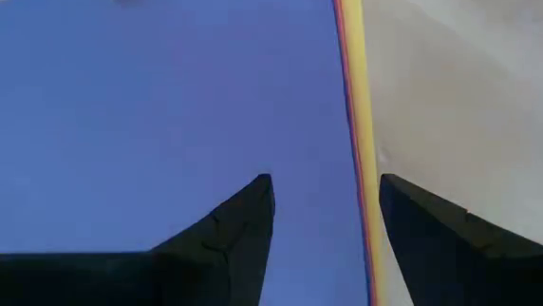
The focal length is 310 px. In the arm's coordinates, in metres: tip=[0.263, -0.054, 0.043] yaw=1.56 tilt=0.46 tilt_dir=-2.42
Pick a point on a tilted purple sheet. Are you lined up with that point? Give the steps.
Tilted purple sheet: at (171, 106)
Spot straight below the gripper: (353, 171)
Gap right in the image ≈ -0.108 m
Gap up in the image ≈ 0.033 m
Image right, in the arm's axes = (cos(yaw), sin(yaw)) = (cos(1.56), sin(1.56)) = (0.011, 1.000)
Image up, in the arm's axes = (-sin(yaw), cos(yaw)) = (-1.000, 0.011)
Move = gap right × image right + gap up × image up = -0.108 × (0.011, 1.000) + 0.033 × (-1.000, 0.011) = (-0.034, -0.108) m
Target = tip + move = (0.263, -0.054) + (-0.034, -0.108) = (0.229, -0.162) m
Length of the move = √((-0.034)² + (-0.108)²) = 0.113 m
Lined up (within 0.02 m)? 0.113 ≥ 0.02, so no
